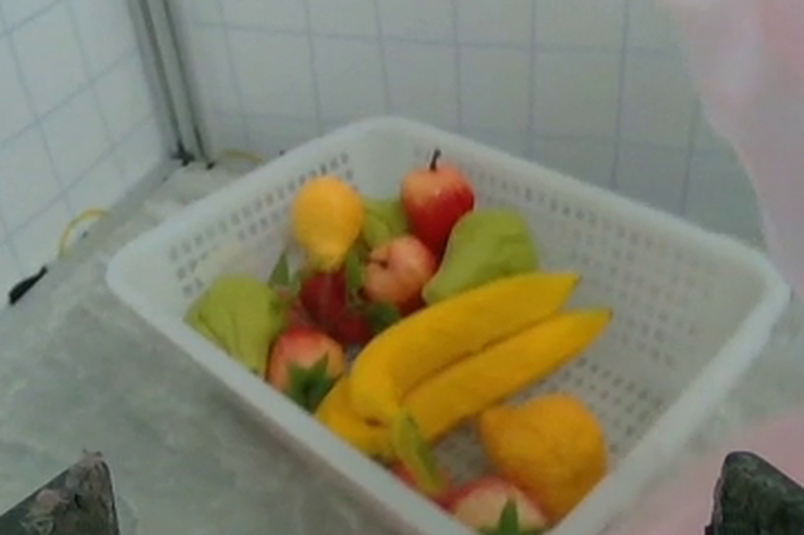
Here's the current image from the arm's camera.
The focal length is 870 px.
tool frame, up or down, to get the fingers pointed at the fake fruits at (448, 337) Down.
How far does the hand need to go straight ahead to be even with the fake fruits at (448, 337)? Roughly 35.8 cm.
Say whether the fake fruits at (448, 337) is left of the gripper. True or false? False.
